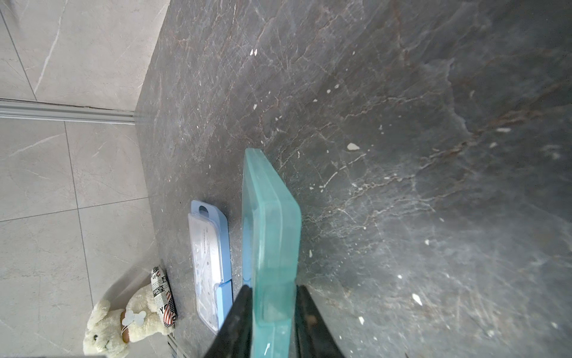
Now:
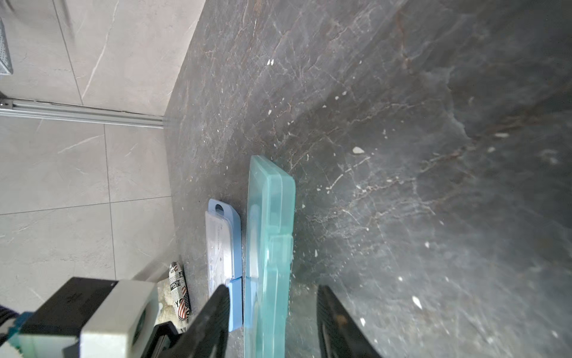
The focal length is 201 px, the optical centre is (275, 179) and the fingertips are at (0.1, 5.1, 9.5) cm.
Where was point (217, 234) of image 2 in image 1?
[203, 238]
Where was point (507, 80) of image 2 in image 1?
[510, 73]
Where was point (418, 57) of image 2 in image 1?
[416, 48]
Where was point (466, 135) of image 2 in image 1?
[467, 130]
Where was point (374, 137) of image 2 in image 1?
[370, 132]
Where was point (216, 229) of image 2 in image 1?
[201, 232]
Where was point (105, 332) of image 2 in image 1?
out of view
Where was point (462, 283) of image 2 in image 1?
[463, 279]
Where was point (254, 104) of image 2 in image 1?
[237, 98]
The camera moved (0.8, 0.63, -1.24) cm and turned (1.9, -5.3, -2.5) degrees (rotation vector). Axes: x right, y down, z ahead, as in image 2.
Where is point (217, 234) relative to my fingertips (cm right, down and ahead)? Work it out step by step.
Match in image 1: (203, 238)
Lens distortion: small
Corrected for the turn = (203, 238) rotated by (-1.9, 5.3, 2.5) degrees = (220, 241)
Parallax in y = 241 − 234 = 7 px, too small to triangulate
Estimated depth ≈ 33.7 cm
Right of the camera ≈ -9.7 cm
Down from the camera ≈ 8.7 cm
Offset = (right, down, depth) − fingertips = (-9.7, 8.7, 33.7) − (0.1, 5.1, 9.5) = (-9.8, 3.6, 24.2) cm
Would closing now pinch that exact spot? no
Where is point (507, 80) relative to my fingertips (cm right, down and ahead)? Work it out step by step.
Match in image 1: (510, 73)
Lens distortion: small
Corrected for the turn = (510, 73) rotated by (-1.9, 5.3, 2.5) degrees = (560, 81)
Parallax in x = 560 − 507 = 53 px
Pixels from centre = 560 − 275 = 285 px
Depth = (focal length × move right − pixels from centre × move ahead) / parallax = (201 × 0.8 − 285 × (-1.24)) / 53 = (160.8 − (-353.4)) / 53 = 514.2 / 53 = 9.7 cm
Right of the camera ≈ 11.3 cm
Down from the camera ≈ -4.5 cm
Offset = (right, down, depth) − fingertips = (11.3, -4.5, 9.7) − (0.1, 5.1, 9.5) = (11.2, -9.6, 0.2) cm
Would closing now pinch that exact spot? no
